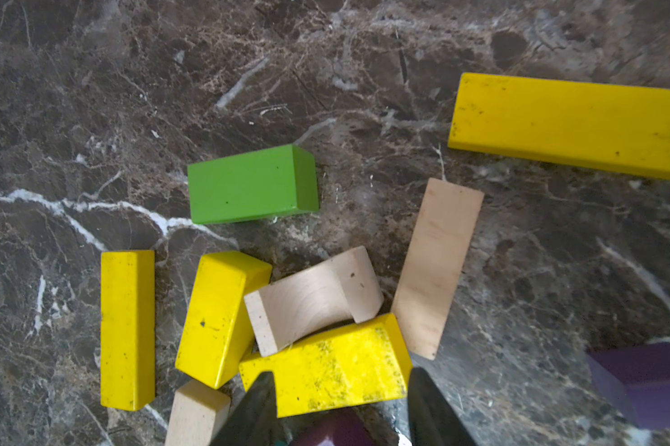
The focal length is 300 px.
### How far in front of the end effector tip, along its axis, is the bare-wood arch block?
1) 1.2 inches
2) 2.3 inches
2

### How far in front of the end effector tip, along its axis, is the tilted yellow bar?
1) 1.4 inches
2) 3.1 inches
1

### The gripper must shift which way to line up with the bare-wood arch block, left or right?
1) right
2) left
2

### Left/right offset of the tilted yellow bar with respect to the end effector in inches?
0.3 inches to the left

